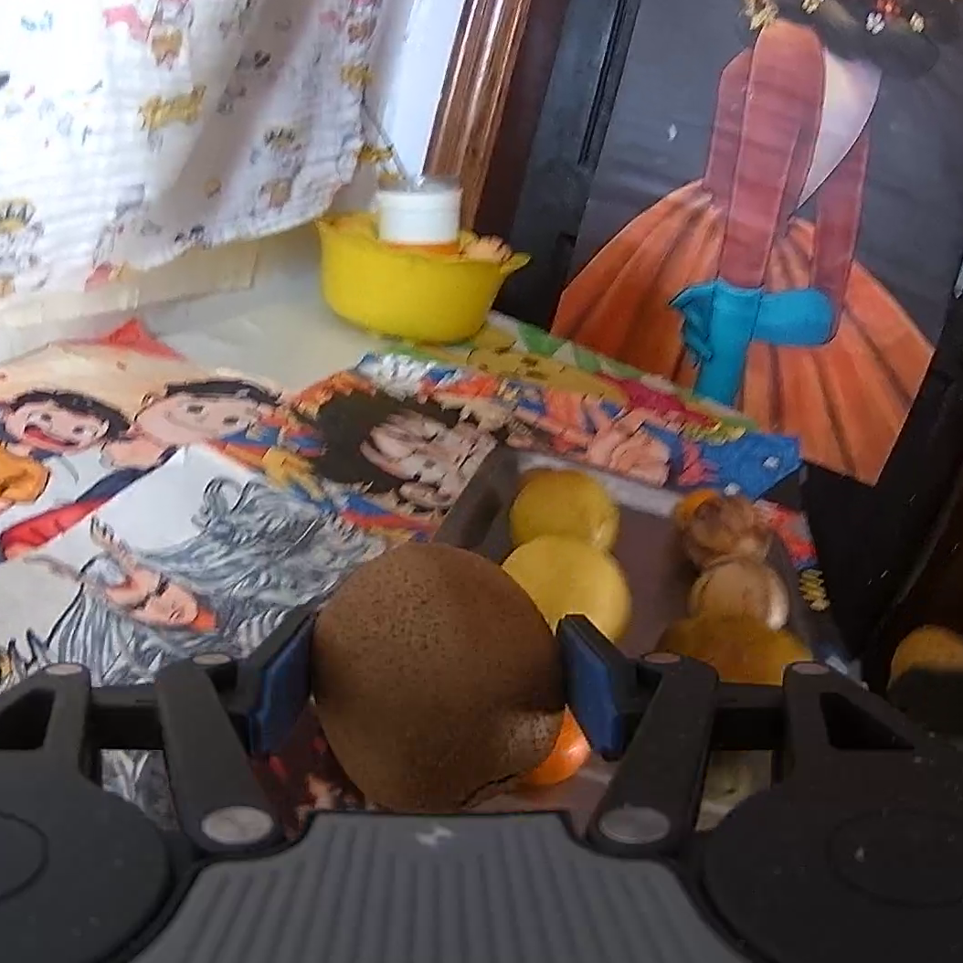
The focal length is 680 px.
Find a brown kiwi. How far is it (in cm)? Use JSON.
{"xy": [438, 669], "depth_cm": 13.1}
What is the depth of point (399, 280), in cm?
59.9
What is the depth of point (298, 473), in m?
0.37
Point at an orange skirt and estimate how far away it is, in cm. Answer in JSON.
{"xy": [843, 396], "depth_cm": 91.9}
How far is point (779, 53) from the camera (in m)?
0.76
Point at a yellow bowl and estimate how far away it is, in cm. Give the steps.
Pixel: (376, 285)
Endpoints: (322, 261), (492, 304)
Size in the image = sqrt((492 - 322)^2 + (304 - 261)^2) = 175 px
Physical size ≈ 17.0 cm
Distance from the camera = focal length * physical size / size in the image = 680 * 17.0 / 175 = 66.1 cm
